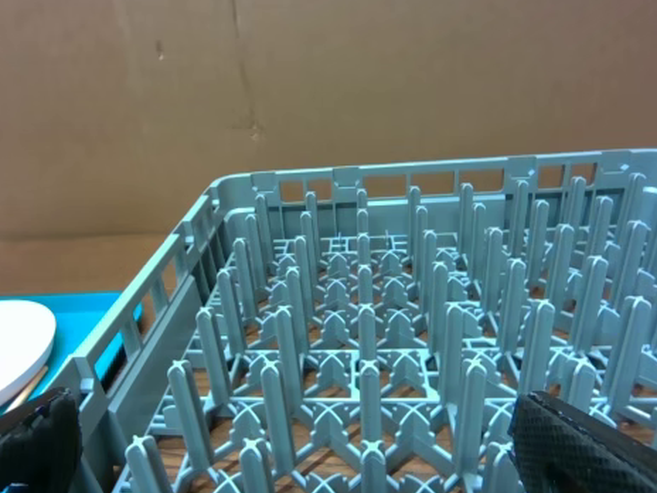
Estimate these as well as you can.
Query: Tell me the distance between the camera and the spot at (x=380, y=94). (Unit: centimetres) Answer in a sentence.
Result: The camera is 55.4 cm from the spot at (x=380, y=94).
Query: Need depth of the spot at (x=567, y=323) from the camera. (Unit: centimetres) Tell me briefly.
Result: Approximately 39.8 cm.
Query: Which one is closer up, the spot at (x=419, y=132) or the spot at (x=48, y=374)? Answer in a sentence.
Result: The closer one is the spot at (x=48, y=374).
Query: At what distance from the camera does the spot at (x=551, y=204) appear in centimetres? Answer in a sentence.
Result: It's 51.5 cm away.
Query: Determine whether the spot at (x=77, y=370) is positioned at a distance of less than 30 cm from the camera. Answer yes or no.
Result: Yes
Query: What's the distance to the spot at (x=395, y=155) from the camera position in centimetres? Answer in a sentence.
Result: That's 58.4 cm.
